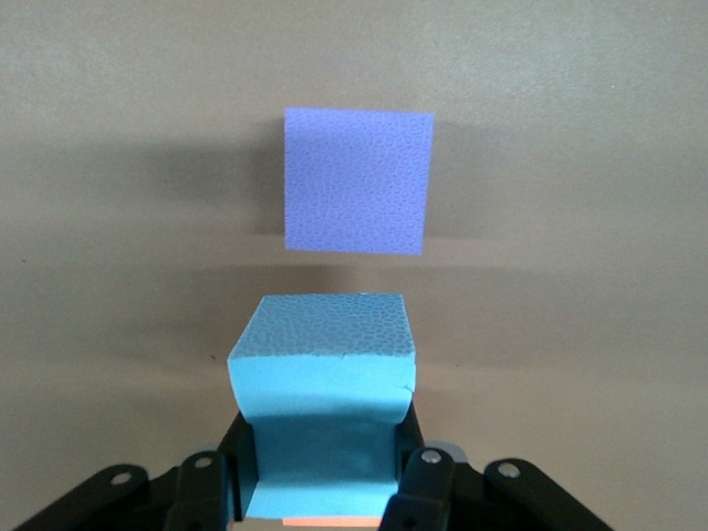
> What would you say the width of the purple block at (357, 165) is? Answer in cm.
5.9 centimetres
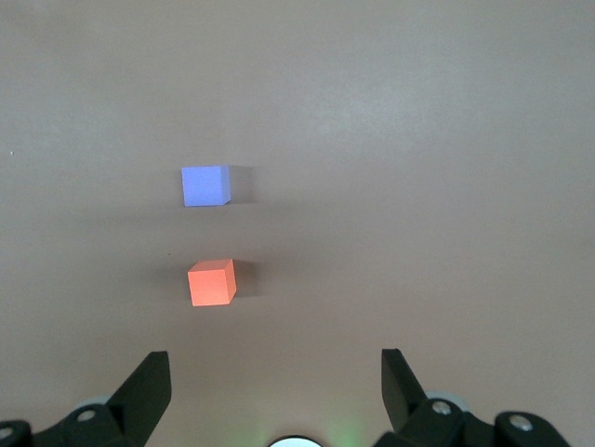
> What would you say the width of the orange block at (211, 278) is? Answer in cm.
7.3 centimetres
